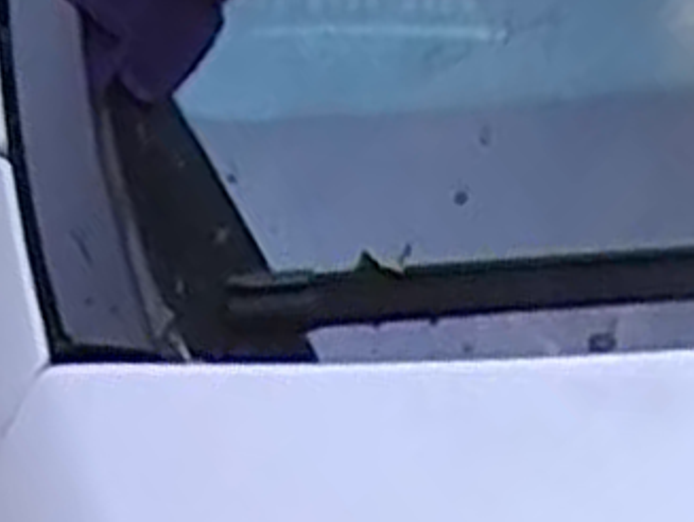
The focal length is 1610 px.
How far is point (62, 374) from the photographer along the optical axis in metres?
0.52

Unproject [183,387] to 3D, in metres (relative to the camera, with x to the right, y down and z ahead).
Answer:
(-0.052, 0.040, 0.514)

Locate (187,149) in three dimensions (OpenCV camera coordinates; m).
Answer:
(-0.058, -0.041, 0.589)

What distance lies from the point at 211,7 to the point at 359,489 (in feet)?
0.71

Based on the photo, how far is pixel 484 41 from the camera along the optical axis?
0.61 m

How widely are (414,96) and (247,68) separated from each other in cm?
6.3

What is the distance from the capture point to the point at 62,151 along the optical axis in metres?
0.57

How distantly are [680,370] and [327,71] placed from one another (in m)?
0.18

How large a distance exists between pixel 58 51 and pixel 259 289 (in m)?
0.12

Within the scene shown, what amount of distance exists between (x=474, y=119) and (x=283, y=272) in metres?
0.09

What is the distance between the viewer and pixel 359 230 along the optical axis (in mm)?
579

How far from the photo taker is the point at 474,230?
1.933 ft

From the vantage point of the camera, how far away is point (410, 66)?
0.61 metres

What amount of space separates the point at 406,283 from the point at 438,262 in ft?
0.06

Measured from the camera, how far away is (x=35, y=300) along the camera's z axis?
53.1cm

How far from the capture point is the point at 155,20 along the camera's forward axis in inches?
23.56

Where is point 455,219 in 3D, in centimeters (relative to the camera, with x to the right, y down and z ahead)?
(3.8, -1.5, 58.8)

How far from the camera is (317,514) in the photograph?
1.554 ft
